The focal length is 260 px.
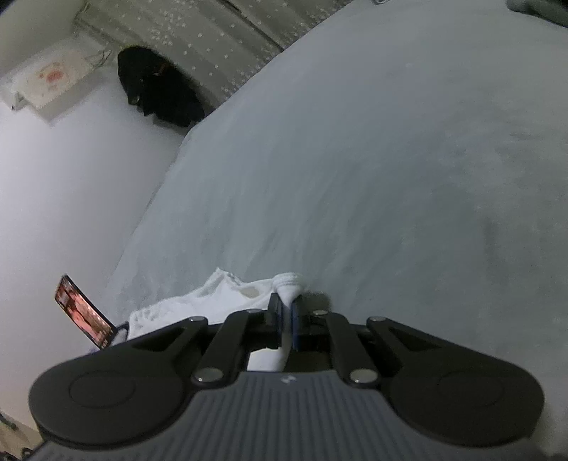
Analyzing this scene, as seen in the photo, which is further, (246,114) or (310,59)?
(246,114)

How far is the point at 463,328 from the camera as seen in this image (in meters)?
0.099

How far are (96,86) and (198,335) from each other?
2914 mm

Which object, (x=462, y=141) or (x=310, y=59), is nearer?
(x=462, y=141)

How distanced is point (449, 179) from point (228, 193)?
0.350 metres

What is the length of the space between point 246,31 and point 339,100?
218.8 cm

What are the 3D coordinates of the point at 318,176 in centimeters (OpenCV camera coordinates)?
(3.1, -5.9, 26.2)

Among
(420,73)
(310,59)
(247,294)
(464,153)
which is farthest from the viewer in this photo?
(310,59)

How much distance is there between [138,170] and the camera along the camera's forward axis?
1959 millimetres

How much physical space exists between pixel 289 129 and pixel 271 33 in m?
2.089

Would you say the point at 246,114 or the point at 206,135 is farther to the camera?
the point at 206,135

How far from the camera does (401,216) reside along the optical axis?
16.3 centimetres

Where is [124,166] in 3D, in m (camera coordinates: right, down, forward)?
(-1.361, -0.566, 1.859)

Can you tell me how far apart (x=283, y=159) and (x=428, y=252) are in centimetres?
25.3

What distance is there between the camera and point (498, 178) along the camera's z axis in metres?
0.119

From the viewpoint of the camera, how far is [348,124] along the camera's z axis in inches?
10.91

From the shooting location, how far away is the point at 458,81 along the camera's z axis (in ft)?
0.590

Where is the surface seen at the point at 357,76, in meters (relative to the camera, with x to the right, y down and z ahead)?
(0.105, -0.238, 0.337)

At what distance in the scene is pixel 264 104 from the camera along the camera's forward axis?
63.1 centimetres

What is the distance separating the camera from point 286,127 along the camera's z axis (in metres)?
0.409

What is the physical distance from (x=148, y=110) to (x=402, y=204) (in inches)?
104.66

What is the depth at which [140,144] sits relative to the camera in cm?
203.4

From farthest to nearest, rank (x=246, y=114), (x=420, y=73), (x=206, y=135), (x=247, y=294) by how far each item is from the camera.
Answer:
(x=206, y=135) → (x=246, y=114) → (x=420, y=73) → (x=247, y=294)
